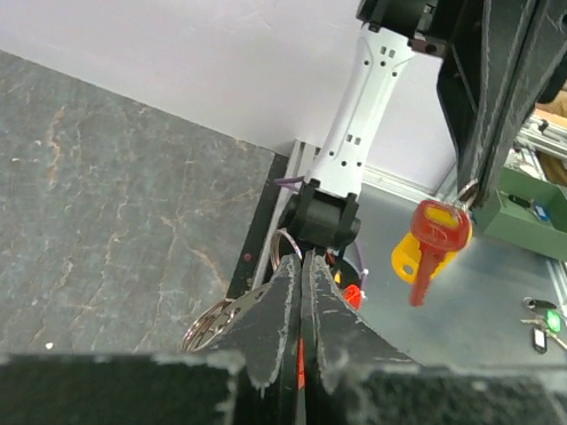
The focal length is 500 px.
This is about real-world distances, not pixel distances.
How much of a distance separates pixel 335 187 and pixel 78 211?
32.9cm

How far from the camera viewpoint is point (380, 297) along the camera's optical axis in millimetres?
696

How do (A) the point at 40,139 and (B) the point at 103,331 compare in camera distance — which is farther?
(A) the point at 40,139

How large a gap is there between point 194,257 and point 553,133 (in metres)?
1.145

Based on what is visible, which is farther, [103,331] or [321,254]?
[321,254]

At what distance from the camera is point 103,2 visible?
81.2 cm

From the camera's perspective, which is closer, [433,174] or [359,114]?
[359,114]

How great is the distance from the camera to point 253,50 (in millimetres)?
818

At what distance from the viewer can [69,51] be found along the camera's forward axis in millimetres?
874

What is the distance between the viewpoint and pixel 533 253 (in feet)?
2.954

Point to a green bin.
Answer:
(536, 217)

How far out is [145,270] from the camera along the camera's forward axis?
60.7 cm

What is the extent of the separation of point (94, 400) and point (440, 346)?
2.272 ft

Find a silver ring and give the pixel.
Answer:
[205,321]

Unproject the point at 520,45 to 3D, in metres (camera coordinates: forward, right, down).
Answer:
(0.192, 0.096, -0.068)

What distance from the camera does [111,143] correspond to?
29.66 inches

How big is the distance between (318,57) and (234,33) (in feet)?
0.465

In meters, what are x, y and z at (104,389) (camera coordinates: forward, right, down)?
(0.033, -0.012, 0.011)

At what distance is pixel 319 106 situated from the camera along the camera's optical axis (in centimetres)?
86.0
